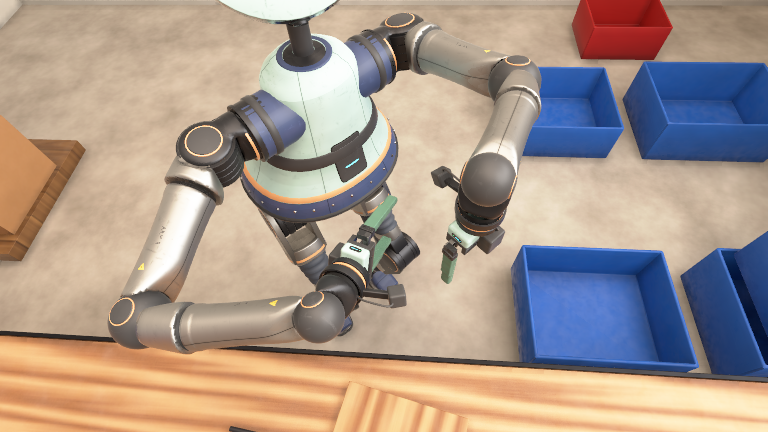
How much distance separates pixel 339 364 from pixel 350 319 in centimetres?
86.3

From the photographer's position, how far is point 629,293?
1.80 meters

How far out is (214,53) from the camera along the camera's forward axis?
9.186 ft

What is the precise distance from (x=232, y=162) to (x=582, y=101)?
2256 mm

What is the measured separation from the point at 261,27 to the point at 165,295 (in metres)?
2.75

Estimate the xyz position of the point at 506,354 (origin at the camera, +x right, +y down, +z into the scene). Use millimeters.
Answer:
(492, 556, 1694)

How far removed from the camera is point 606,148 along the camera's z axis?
6.998ft

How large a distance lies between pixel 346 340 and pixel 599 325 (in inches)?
41.03

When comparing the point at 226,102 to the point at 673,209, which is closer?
the point at 673,209

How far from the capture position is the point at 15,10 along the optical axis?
3.16 metres

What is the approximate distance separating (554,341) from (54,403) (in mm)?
1609

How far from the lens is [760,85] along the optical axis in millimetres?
2167

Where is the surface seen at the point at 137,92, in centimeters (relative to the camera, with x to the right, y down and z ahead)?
(-153.5, -76.9, 262.5)

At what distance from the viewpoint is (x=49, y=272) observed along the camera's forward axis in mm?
1977

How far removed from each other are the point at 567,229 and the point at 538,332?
54.0 cm

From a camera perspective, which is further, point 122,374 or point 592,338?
point 592,338

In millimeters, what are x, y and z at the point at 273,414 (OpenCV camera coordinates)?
(-224, 403, 856)

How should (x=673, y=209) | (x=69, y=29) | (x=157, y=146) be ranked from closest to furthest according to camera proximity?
(x=673, y=209) < (x=157, y=146) < (x=69, y=29)

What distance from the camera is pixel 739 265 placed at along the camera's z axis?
1568 mm

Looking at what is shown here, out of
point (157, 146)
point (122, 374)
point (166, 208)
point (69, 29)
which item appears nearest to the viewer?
point (166, 208)

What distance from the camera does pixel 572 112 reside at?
93.28 inches

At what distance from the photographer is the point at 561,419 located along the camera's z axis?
0.83 meters

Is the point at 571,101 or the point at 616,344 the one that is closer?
the point at 616,344
